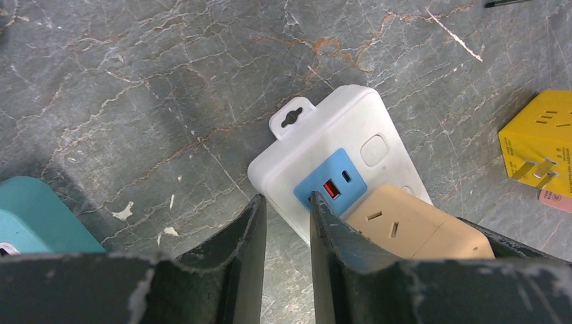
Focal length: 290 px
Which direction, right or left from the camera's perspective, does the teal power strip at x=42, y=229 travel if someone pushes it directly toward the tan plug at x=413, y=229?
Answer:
right
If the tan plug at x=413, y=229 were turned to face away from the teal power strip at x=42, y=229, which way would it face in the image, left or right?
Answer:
right
